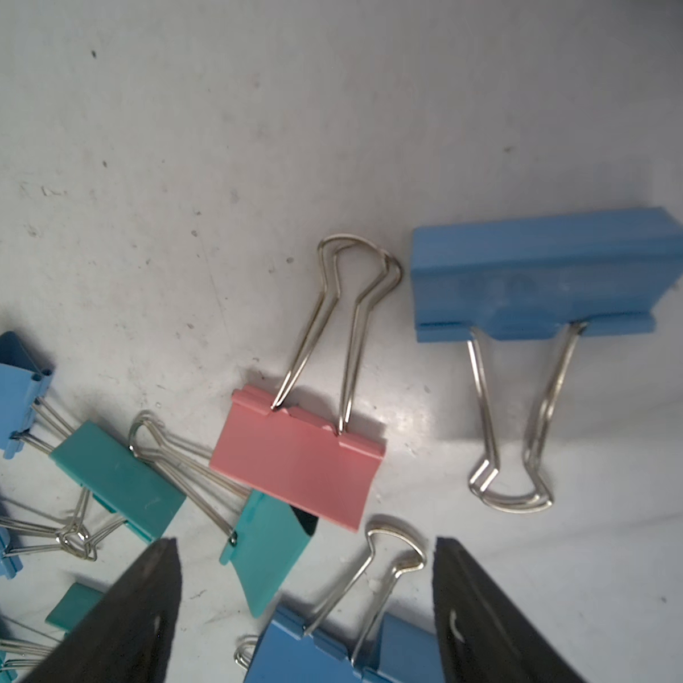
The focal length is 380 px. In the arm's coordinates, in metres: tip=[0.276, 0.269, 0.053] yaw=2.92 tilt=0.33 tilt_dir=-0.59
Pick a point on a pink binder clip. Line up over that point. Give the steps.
Pink binder clip: at (295, 456)
Going straight down, the gripper lands at: (331, 493)
Error right in the image ~ -0.013 m
Error up in the image ~ 0.007 m
Image right, in the arm's axes = (cos(yaw), sin(yaw)) = (cos(2.92), sin(2.92)) = (-0.976, 0.220)
Image up, in the arm's axes = (-sin(yaw), cos(yaw)) = (-0.220, -0.976)
Move = error right * image right + error up * image up = -0.013 * (-0.976, 0.220) + 0.007 * (-0.220, -0.976) = (0.011, -0.010) m
Goal = tip + move = (0.276, 0.269) + (0.011, -0.010) = (0.287, 0.259) m
Distance to move = sqrt(0.011**2 + (-0.010)**2) = 0.015 m
Lined up already (within 0.02 m)? 0.015 < 0.02, so yes
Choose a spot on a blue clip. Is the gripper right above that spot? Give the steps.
Blue clip: at (3, 380)
Going straight down, the gripper lands at: (331, 493)
Error right in the image ~ -0.132 m
Error up in the image ~ 0.016 m
Image right, in the arm's axes = (cos(yaw), sin(yaw)) = (cos(2.92), sin(2.92)) = (-0.976, 0.220)
Image up, in the arm's axes = (-sin(yaw), cos(yaw)) = (-0.220, -0.976)
Move = error right * image right + error up * image up = -0.132 * (-0.976, 0.220) + 0.016 * (-0.220, -0.976) = (0.125, -0.045) m
Goal = tip + move = (0.276, 0.269) + (0.125, -0.045) = (0.401, 0.224) m
Distance to move = sqrt(0.125**2 + (-0.045)**2) = 0.133 m
Lined up (within 0.02 m)? 0.133 >= 0.02, so no
